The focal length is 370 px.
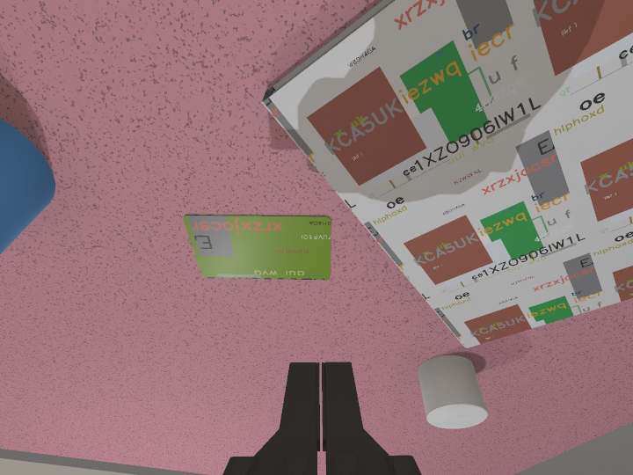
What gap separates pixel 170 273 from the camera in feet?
0.807

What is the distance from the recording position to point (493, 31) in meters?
0.132

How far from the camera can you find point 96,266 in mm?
244

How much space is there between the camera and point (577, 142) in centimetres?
16.0

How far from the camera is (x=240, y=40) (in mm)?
149

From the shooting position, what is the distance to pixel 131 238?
226mm

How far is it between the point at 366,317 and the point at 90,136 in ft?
0.674

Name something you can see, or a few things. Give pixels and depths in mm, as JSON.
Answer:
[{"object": "card", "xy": [261, 246], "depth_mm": 226}, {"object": "cylinder", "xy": [451, 392], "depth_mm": 280}, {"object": "book", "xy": [481, 151], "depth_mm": 164}]

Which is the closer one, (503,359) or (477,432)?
(503,359)

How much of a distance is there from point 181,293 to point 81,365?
0.527 ft

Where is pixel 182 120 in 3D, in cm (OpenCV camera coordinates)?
(-6.3, -5.5, 17.3)

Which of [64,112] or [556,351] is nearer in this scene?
[64,112]

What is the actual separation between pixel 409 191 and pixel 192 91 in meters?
0.111

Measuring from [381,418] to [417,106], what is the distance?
0.346m

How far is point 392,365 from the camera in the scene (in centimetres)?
31.7

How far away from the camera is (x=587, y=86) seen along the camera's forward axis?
144mm

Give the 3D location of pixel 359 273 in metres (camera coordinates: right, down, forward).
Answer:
(0.028, 0.023, 0.240)

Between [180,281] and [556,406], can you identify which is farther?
[556,406]
